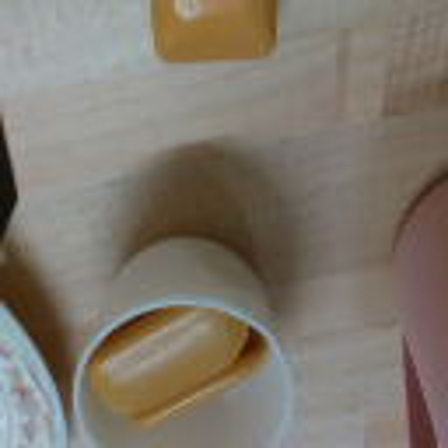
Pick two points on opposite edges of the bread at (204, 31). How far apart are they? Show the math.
True size ≈ 4.2 cm
Edge pixels: (155, 31), (274, 31)
Size in the image = 274 - 155 = 119 px
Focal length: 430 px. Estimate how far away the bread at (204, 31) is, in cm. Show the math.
Distance = focal length × true size / size in the image = 430 × 4.2 / 119 = 15.2 cm
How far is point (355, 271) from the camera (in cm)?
24.0
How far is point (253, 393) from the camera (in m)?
0.244
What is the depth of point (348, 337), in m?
0.268
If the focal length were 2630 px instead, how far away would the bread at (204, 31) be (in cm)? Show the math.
Distance = focal length × true size / size in the image = 2630 × 4.2 / 119 = 92.8 cm
